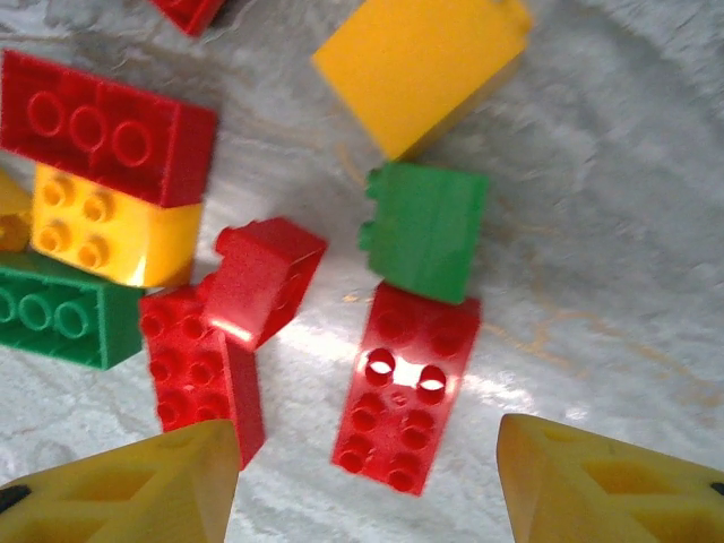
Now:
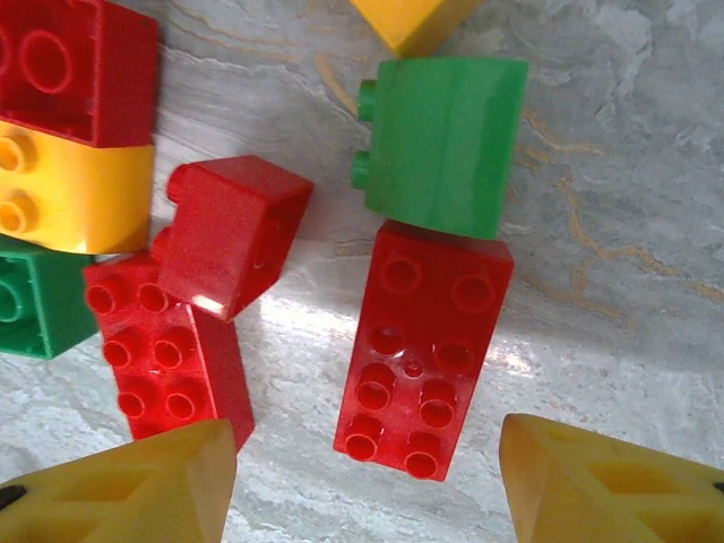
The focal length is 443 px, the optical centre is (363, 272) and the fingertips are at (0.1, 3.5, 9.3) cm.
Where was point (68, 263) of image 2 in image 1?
[127, 293]
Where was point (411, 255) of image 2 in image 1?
[400, 309]
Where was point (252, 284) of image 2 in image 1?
[274, 321]
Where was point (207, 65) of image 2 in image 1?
[251, 144]
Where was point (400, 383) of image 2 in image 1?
[387, 411]
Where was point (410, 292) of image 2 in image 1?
[398, 338]
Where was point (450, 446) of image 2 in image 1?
[426, 466]
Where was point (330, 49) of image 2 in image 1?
[348, 140]
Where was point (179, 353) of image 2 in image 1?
[210, 373]
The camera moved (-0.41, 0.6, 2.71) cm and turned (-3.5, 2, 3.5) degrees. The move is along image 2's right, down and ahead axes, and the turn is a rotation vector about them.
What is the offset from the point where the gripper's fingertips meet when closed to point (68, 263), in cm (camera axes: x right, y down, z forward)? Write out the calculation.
Same point in image 1: (127, 293)
Lens distortion: small
With the camera's turn undone = (127, 293) rotated by (3.5, -2, -3.5) degrees = (108, 281)
Parallax in x = 108 - 68 = 40 px
Pixels from centre = 108 - 363 = -255 px
Depth = (focal length × move right - pixels from centre × move ahead) / parallax = (443 × (-0.41) - (-255) × 2.71) / 40 = (-181.63 - (-691.05)) / 40 = 509.42 / 40 = 12.7 cm
Right of the camera = (x - centre x) × depth / focal length = (68 - 363) × 12.7 / 443 = -8.5 cm
Down from the camera = (y - centre y) × depth / focal length = (263 - 272) × 12.7 / 443 = -0.3 cm
Offset = (right, down, depth) - fingertips = (-8.5, -0.3, 12.7) - (0.1, 3.5, 9.3) = (-8.6, -3.8, 3.4) cm
Would the fingertips close on that exact spot? no
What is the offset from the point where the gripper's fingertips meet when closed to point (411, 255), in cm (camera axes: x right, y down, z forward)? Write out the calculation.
Same point in image 1: (400, 309)
Lens distortion: small
With the camera's turn undone = (400, 309) rotated by (3.5, -2, -3.5) degrees = (386, 280)
Parallax in x = 386 - 411 = -25 px
Pixels from centre = 386 - 363 = 23 px
Depth = (focal length × move right - pixels from centre × move ahead) / parallax = (443 × (-0.41) - 23 × 2.71) / (-25) = (-181.63 - 62.33) / (-25) = -243.96 / (-25) = 9.8 cm
Right of the camera = (x - centre x) × depth / focal length = (411 - 363) × 9.8 / 443 = 1.1 cm
Down from the camera = (y - centre y) × depth / focal length = (255 - 272) × 9.8 / 443 = -0.4 cm
Offset = (right, down, depth) - fingertips = (1.1, -0.4, 9.8) - (0.1, 3.5, 9.3) = (1.0, -3.9, 0.5) cm
Would the fingertips close on that exact spot? no
